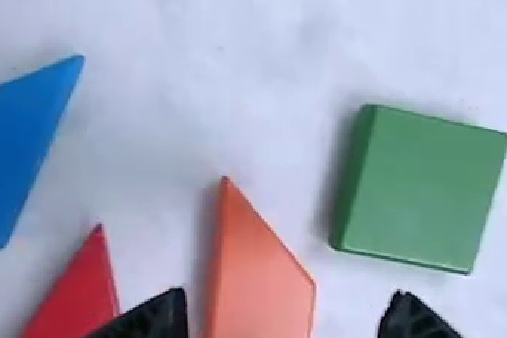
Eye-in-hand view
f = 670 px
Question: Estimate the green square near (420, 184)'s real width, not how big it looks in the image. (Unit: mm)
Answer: Best guess: 36 mm.

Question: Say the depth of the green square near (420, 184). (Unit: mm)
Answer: About 154 mm.

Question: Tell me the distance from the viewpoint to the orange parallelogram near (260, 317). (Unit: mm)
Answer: 162 mm.

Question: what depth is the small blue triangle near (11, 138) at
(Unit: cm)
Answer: It's 14.5 cm away.

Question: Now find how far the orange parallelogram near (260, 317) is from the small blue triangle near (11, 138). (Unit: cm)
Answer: Estimated: 7.1 cm.

